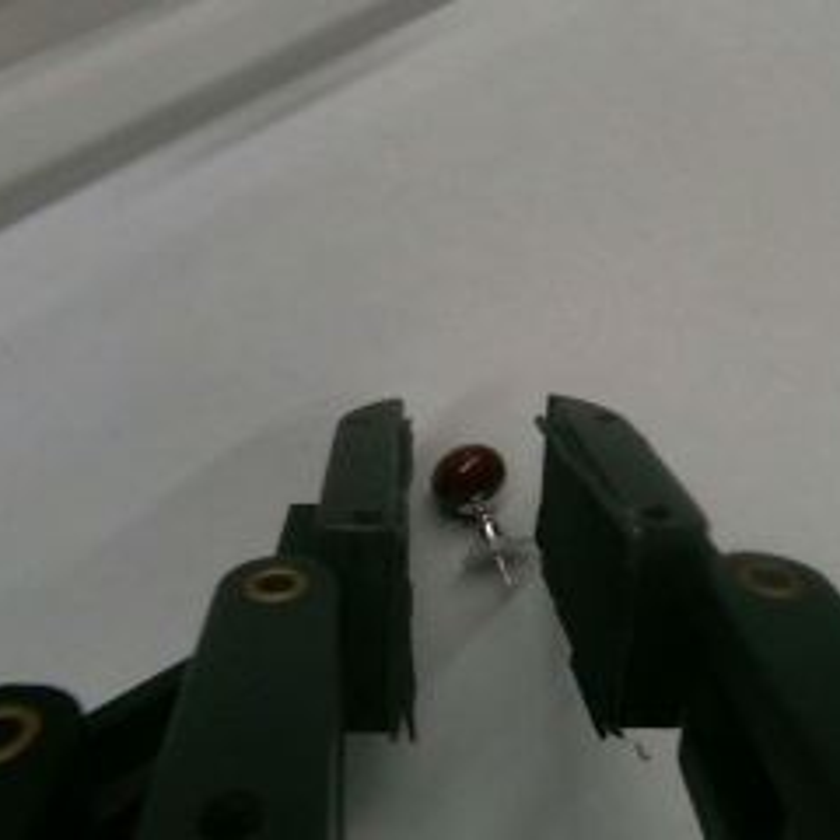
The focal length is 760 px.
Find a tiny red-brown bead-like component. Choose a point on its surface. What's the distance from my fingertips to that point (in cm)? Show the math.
Where the fingertips would meet: at (460, 470), depth ≈ 11.4 cm
Tiny red-brown bead-like component: at (470, 470), depth ≈ 11.3 cm
Ahead = object depth - fingertip depth = 11.3 - 11.4 = -0.1 cm
Right of the fingertips ≈ 0.1 cm
Down from the fingertips ≈ 0.0 cm
Distance = √(ahead² + right² + down²) = √((-0.1)² + 0.1² + 0.0²) = 0.1 cm
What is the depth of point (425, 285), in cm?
13.7
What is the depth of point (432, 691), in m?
0.106
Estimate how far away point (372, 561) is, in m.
0.074
